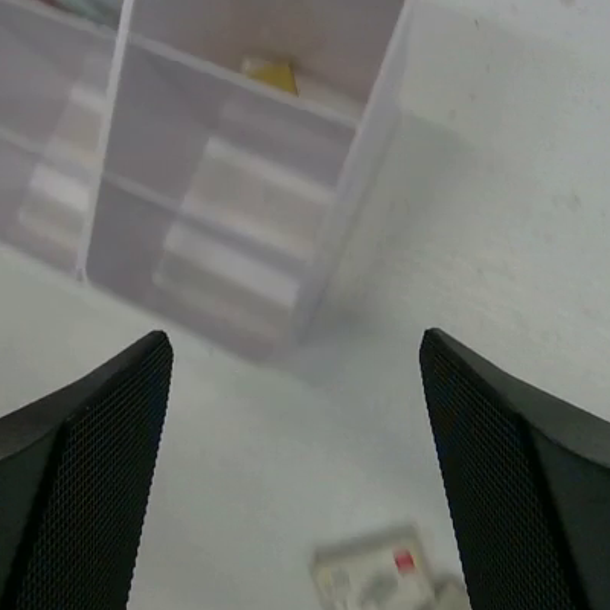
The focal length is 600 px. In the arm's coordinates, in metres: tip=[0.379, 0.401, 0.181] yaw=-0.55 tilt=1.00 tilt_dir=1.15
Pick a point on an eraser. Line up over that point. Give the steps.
Eraser: pixel (371, 578)
Where the gripper would land: (359, 330)
Error right in the image ~ 0.006 m
Error up in the image ~ -0.118 m
Image right, in the arm's axes = (cos(yaw), sin(yaw)) = (cos(-0.55), sin(-0.55)) = (0.853, -0.523)
Image up, in the arm's axes = (-sin(yaw), cos(yaw)) = (0.523, 0.853)
Move = error right * image right + error up * image up = 0.006 * (0.853, -0.523) + (-0.118) * (0.523, 0.853) = (-0.057, -0.104) m
Goal = tip + move = (0.379, 0.401) + (-0.057, -0.104) = (0.322, 0.297) m
Length of the move = sqrt((-0.057)**2 + (-0.104)**2) = 0.119 m
Lined up before moving (within 0.02 m)? 0.119 >= 0.02, so no
